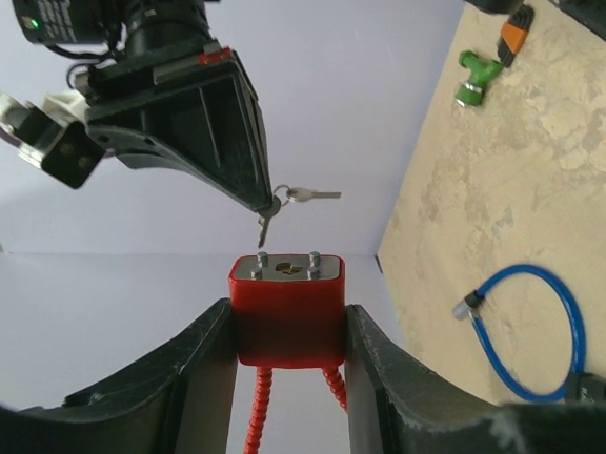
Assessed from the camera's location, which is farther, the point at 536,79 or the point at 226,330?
the point at 536,79

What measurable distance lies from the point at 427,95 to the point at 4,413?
959 mm

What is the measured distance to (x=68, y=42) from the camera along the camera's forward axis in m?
0.31

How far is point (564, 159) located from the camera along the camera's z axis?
533 mm

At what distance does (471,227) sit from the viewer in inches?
28.83

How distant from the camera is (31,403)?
0.83 metres

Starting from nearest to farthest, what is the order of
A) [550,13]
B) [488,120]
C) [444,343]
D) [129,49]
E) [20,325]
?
[129,49], [550,13], [488,120], [444,343], [20,325]

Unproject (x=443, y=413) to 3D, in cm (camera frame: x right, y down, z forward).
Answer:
(2.1, 2.8, 6.6)

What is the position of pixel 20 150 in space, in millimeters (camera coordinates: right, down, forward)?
(-182, -49, 296)

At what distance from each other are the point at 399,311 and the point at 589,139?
0.62 metres

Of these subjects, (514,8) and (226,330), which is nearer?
(226,330)

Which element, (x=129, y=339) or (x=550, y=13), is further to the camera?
(x=129, y=339)

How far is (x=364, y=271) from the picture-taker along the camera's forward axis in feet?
3.90

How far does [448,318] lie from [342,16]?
0.57 meters

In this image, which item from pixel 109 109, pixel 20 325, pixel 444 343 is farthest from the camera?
pixel 20 325

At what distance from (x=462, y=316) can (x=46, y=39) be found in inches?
25.62

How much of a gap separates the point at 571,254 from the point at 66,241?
41.40 inches

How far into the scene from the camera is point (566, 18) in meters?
0.54

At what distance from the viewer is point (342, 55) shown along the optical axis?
84.2 cm

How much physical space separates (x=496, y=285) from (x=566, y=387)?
0.20 m

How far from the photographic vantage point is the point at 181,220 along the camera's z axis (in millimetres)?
1081

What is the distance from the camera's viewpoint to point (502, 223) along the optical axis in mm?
650

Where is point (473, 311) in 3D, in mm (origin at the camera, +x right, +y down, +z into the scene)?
(271, 134, 703)
